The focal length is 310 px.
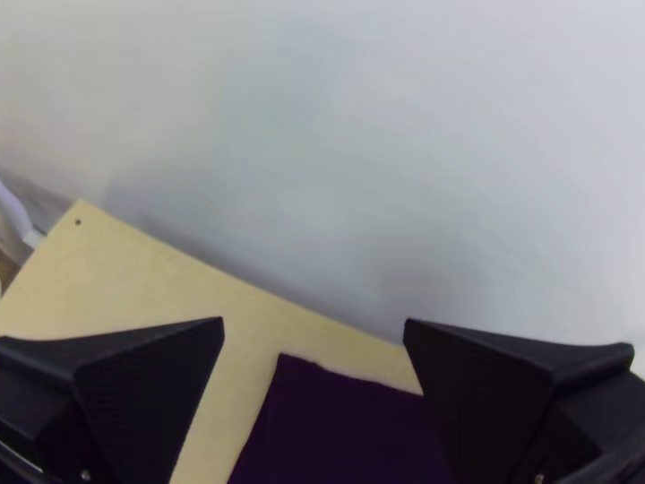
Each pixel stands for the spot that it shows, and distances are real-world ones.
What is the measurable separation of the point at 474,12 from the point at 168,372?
0.817ft

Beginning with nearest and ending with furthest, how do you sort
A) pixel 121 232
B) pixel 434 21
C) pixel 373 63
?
pixel 434 21 < pixel 373 63 < pixel 121 232

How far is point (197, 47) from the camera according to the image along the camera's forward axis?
20.3cm

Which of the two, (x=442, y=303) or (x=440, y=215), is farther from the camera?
(x=442, y=303)

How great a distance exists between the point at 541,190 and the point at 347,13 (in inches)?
8.53

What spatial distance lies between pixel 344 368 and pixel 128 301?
0.21 m

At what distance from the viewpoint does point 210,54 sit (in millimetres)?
207

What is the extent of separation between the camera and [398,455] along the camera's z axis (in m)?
0.23

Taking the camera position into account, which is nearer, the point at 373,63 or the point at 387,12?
the point at 387,12

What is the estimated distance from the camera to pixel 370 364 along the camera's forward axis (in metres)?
0.28

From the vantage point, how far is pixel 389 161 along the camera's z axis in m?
0.25

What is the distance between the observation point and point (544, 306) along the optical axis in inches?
12.86

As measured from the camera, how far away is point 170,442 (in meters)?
0.06

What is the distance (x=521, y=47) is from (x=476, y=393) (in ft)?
0.72

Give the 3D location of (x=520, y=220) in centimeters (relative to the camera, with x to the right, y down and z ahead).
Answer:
(19.2, -2.1, 25.4)

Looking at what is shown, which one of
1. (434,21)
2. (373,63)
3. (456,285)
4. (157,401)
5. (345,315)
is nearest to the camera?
(157,401)

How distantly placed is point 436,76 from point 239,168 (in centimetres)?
19.6

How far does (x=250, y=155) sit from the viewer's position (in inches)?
10.81

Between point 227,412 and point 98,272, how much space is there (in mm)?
175

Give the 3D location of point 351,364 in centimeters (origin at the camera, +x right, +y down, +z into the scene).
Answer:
(2.8, 11.4, 27.3)

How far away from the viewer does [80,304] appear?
0.691 ft

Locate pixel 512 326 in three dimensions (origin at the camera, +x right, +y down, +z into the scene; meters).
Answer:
(0.270, 0.118, 0.366)

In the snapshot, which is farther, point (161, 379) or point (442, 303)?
point (442, 303)
